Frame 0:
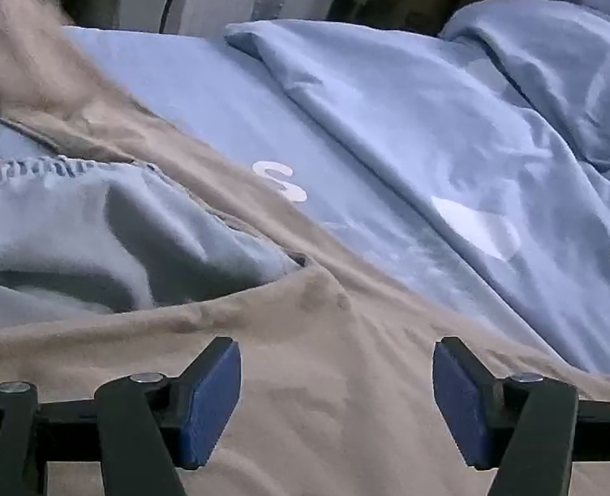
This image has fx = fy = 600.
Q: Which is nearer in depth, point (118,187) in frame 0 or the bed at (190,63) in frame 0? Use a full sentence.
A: In the comparison between point (118,187) in frame 0 and the bed at (190,63) in frame 0, the closer to the camera is point (118,187) in frame 0.
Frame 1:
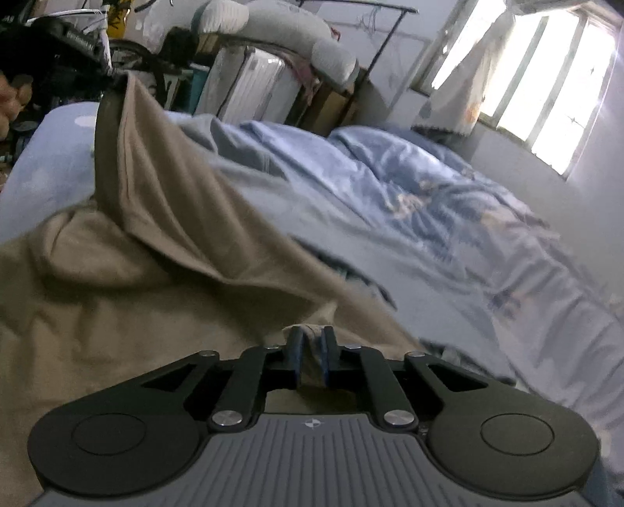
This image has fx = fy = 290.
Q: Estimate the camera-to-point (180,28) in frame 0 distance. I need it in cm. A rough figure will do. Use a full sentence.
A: Point (180,28) in frame 0 lies at roughly 101 cm from the camera.
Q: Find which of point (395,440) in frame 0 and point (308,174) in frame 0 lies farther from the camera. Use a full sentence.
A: Between point (395,440) in frame 0 and point (308,174) in frame 0, the greater distance from the camera belongs to point (308,174) in frame 0.
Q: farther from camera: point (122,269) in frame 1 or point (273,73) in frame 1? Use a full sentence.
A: Comparing point (122,269) in frame 1 with point (273,73) in frame 1, the object at greater depth is point (273,73) in frame 1.
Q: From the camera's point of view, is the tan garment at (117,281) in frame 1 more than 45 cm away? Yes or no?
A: no
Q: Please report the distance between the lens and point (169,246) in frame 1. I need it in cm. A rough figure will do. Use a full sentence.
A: The z-distance from the camera to point (169,246) in frame 1 is 22 cm.
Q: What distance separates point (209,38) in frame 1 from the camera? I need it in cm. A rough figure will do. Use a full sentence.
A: From the lens, point (209,38) in frame 1 is about 121 cm away.
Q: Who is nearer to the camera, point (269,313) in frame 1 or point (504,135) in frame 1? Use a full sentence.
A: Between point (269,313) in frame 1 and point (504,135) in frame 1, the lens is nearest to point (269,313) in frame 1.
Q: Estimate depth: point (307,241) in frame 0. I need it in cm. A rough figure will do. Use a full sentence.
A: Point (307,241) in frame 0 sits 45 cm from the camera.
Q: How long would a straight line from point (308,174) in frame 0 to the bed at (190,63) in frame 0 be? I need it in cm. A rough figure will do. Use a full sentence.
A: distance from point (308,174) in frame 0 to the bed at (190,63) in frame 0 is roughly 23 cm
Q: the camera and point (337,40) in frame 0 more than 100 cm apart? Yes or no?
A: no
